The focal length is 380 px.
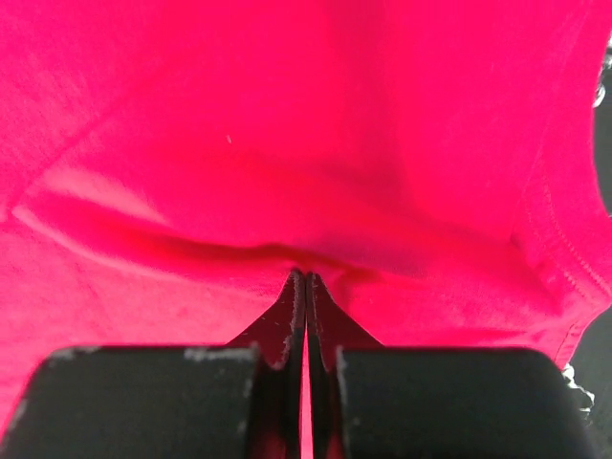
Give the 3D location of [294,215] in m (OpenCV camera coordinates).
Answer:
(-0.006, -0.007, 0.144)

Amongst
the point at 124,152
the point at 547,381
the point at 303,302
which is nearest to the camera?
the point at 547,381

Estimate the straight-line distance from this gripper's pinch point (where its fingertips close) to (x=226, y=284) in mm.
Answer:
37

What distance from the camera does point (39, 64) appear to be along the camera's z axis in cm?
12.1

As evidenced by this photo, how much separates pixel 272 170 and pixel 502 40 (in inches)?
3.43

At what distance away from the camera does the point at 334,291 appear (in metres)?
0.164

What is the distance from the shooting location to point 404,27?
0.379 feet

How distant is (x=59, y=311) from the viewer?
0.581 ft

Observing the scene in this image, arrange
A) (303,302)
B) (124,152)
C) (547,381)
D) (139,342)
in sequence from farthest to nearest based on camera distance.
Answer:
(139,342) > (124,152) > (303,302) > (547,381)

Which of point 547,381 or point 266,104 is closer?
point 547,381

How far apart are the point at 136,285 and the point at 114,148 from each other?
0.217 ft

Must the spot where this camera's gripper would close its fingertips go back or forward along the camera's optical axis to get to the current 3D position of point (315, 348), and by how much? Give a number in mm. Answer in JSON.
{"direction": "back", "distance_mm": 68}

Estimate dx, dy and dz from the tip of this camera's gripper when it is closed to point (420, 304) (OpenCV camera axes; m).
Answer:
(0.051, 0.013, 0.019)

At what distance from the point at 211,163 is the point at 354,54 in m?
0.062

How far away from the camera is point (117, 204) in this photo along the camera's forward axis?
0.467 feet

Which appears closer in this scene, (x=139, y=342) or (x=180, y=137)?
(x=180, y=137)

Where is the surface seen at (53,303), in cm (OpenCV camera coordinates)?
(-12.1, 3.3, 17.4)

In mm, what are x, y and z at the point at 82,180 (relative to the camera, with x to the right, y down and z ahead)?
(-84, -20, 137)

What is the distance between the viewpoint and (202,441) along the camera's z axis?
0.097ft

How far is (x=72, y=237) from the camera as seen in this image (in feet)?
0.486

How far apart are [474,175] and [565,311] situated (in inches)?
3.20

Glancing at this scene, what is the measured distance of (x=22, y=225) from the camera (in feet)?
0.497

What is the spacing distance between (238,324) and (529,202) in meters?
0.139

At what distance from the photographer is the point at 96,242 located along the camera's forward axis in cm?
14.9

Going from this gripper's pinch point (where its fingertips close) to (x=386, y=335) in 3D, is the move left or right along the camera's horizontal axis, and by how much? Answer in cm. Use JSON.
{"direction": "right", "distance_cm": 3.9}

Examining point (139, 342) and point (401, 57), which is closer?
point (401, 57)

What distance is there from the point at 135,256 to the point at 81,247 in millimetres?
21
